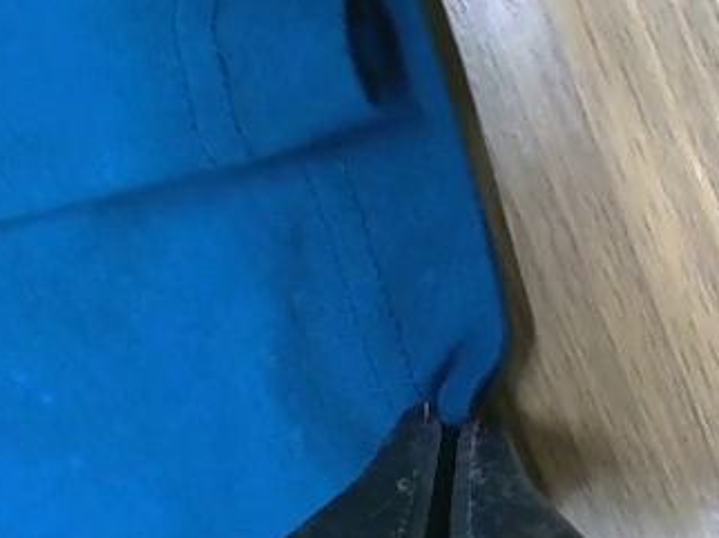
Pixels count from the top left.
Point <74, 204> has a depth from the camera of 15.7 centimeters.
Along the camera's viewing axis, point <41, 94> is 15.7 centimeters out.
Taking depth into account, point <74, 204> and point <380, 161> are 5.4 centimeters apart.
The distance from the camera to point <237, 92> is 14.0 centimeters.
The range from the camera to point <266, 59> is 13.8 centimeters.
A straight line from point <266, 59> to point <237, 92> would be 0.7 centimeters long.
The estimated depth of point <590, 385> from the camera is 13.7 centimeters.
